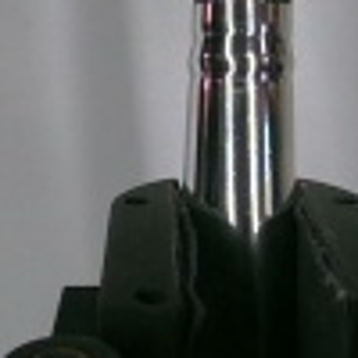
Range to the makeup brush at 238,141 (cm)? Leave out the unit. 9.3
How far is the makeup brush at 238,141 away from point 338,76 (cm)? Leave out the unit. 8.2
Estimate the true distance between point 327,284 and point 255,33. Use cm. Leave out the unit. 3.0
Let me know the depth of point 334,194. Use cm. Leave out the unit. 9.9
